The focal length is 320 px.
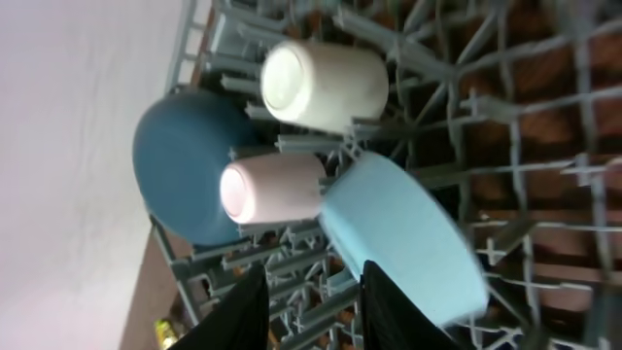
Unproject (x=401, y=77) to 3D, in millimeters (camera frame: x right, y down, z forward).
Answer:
(77, -79, 257)

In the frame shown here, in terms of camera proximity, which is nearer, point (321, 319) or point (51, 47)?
point (321, 319)

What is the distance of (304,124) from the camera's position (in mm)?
249

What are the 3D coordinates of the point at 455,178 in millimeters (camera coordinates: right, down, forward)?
(105, 3, 224)

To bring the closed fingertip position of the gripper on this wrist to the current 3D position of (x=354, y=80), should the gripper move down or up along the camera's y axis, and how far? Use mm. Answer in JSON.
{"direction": "up", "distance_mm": 105}

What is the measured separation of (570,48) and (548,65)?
13 mm

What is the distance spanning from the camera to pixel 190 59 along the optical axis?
389 millimetres

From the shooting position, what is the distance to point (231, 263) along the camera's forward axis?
0.348 m

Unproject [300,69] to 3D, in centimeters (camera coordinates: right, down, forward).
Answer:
(-0.5, -7.1, 21.6)

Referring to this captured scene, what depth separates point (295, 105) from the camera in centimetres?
22.5

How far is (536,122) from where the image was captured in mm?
207

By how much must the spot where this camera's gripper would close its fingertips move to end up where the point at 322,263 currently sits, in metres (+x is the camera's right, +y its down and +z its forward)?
(0.016, 0.065, 0.252)

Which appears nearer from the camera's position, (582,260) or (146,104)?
(582,260)

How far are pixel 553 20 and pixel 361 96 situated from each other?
12.8 centimetres

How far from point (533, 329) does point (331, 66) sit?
226 mm

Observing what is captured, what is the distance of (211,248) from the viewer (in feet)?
1.330

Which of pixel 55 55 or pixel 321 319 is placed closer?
pixel 321 319

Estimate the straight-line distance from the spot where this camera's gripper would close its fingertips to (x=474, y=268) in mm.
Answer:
98

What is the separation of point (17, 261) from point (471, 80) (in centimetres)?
83.4

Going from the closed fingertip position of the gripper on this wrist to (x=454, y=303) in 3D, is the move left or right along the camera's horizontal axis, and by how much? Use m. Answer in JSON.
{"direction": "right", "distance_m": 0.074}

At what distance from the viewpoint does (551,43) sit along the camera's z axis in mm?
197

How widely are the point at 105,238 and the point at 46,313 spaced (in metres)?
0.270

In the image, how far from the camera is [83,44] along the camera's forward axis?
0.444 meters

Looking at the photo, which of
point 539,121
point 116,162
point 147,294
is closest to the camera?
point 539,121

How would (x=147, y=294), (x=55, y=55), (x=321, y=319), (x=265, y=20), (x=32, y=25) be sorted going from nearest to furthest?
(x=321, y=319)
(x=265, y=20)
(x=32, y=25)
(x=55, y=55)
(x=147, y=294)

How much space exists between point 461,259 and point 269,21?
0.318 meters

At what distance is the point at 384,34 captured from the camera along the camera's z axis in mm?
238
